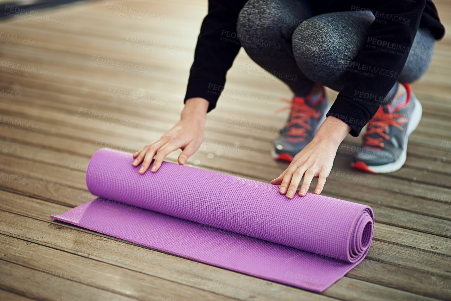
[request] What's the depth to the sneaker at (x=389, y=135)?
[reply] 150 centimeters
[request] How far does the surface at (x=375, y=80) lie from the point of view of this shot?
[reply] 121 centimeters
[request] Depth to the rolled yoga mat at (x=225, y=220), please.
[reply] 119 centimeters
